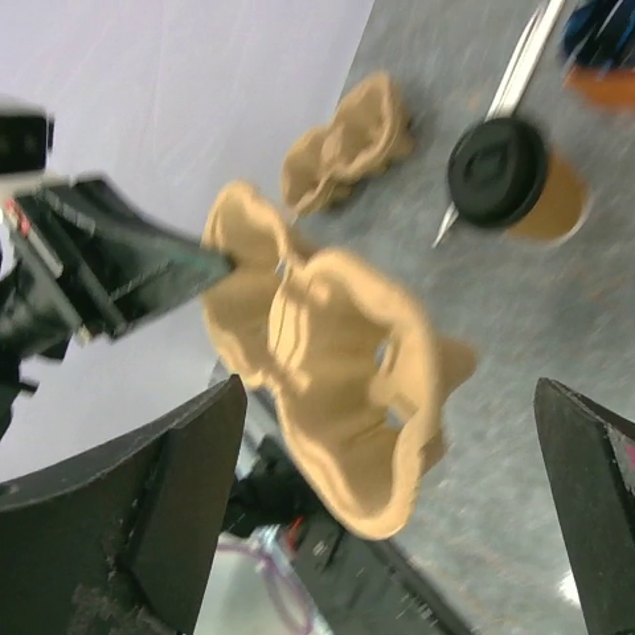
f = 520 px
Q: Can you tell me the distance from the gripper's fingers to the black lid at (x=499, y=159)?
A: ~264 millimetres
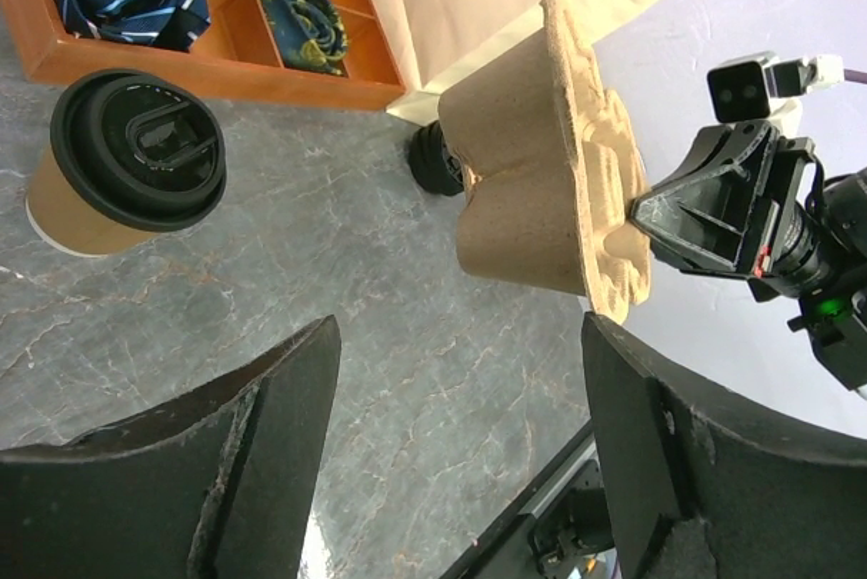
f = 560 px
Q: Can you tell me the distance from the gripper's fingers to the black lid at (x=137, y=145)?
A: ~224 millimetres
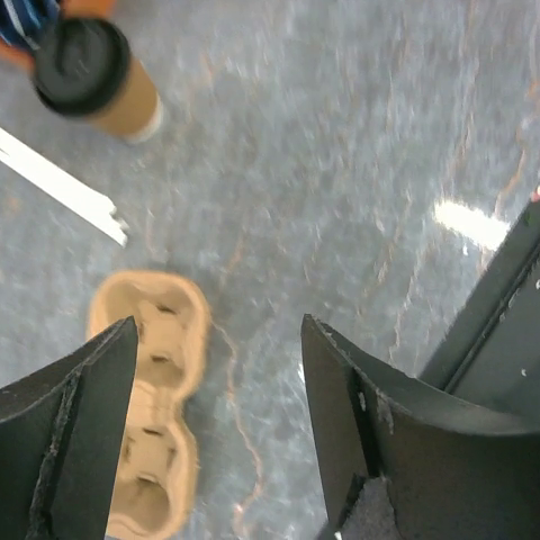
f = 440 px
Q: Can you tell me the distance from the gripper's fingers to the round black lid at (x=82, y=59)?
A: ~290 millimetres
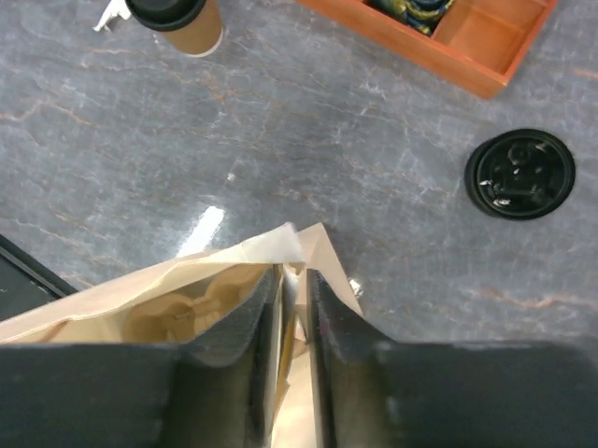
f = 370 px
Q: Can you tell me the distance from the gripper's fingers to the black lid at (x=519, y=175)?
A: ~319 millimetres
